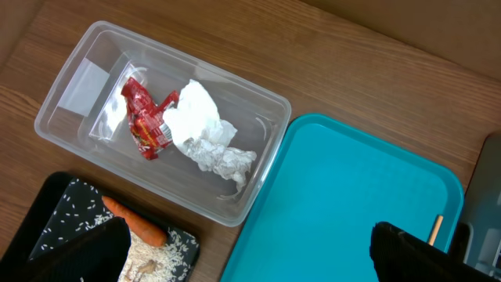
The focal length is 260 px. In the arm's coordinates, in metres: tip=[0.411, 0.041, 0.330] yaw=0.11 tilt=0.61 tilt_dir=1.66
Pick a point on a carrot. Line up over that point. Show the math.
Carrot: at (149, 232)
Going straight down, the gripper lands at: (248, 194)
Offset right in the picture ≈ -0.156 m
Offset up in the picture ≈ -0.061 m
Picture right, in the arm's axes = (cos(yaw), sin(yaw)) = (cos(0.11), sin(0.11)) = (0.994, 0.110)
Picture up, in the arm's axes = (-sin(yaw), cos(yaw)) = (-0.110, 0.994)
Move = offset right * picture right + offset up * picture up = -0.156 * (0.994, 0.110) + (-0.061) * (-0.110, 0.994) = (-0.148, -0.078) m
Target = tip + move = (0.411, 0.041) + (-0.148, -0.078) = (0.263, -0.037) m
Distance to move = sqrt((-0.148)^2 + (-0.078)^2) = 0.167 m
Lined up already (within 0.02 m)? 0.167 >= 0.02, so no
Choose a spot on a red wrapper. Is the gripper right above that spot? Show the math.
Red wrapper: at (150, 130)
Going straight down, the gripper lands at: (248, 194)
Offset right in the picture ≈ -0.158 m
Offset up in the picture ≈ 0.099 m
Picture right, in the arm's axes = (cos(yaw), sin(yaw)) = (cos(0.11), sin(0.11)) = (0.994, 0.110)
Picture up, in the arm's axes = (-sin(yaw), cos(yaw)) = (-0.110, 0.994)
Move = offset right * picture right + offset up * picture up = -0.158 * (0.994, 0.110) + 0.099 * (-0.110, 0.994) = (-0.168, 0.081) m
Target = tip + move = (0.411, 0.041) + (-0.168, 0.081) = (0.243, 0.122) m
Distance to move = sqrt((-0.168)^2 + 0.081^2) = 0.187 m
Lined up (within 0.02 m)? 0.187 >= 0.02, so no
